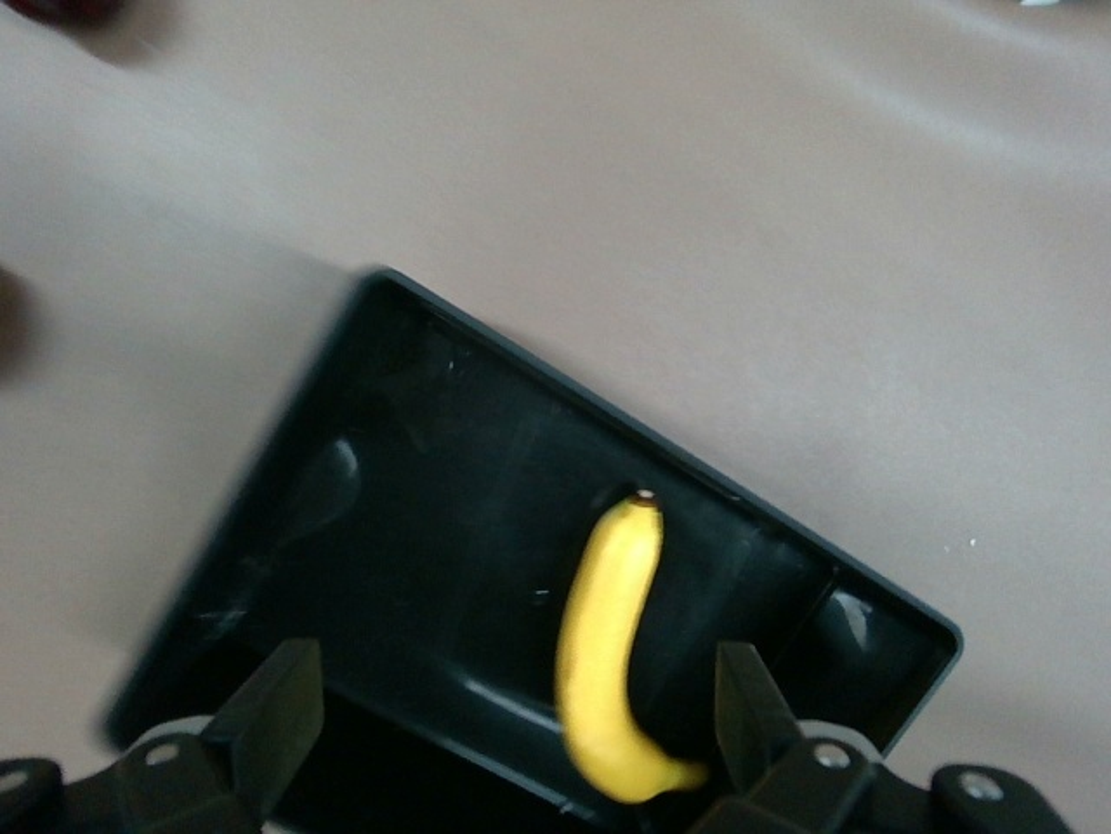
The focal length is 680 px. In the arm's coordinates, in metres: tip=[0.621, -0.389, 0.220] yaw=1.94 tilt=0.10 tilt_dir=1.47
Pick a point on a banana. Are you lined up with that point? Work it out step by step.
Banana: at (611, 751)
Where the gripper would land: (508, 483)
Offset right in the image ≈ 0.052 m
Offset up in the image ≈ -0.146 m
Image right, in the arm's axes = (cos(yaw), sin(yaw)) = (cos(1.94), sin(1.94)) = (-0.361, 0.933)
Image up, in the arm's axes = (-sin(yaw), cos(yaw)) = (-0.933, -0.361)
Move = offset right × image right + offset up × image up = 0.052 × (-0.361, 0.933) + (-0.146) × (-0.933, -0.361) = (0.117, 0.101) m
Goal = tip + move = (0.621, -0.389) + (0.117, 0.101) = (0.738, -0.288) m
Distance to move = √(0.117² + 0.101²) = 0.155 m
Lined up (within 0.02 m)? 0.155 ≥ 0.02, so no
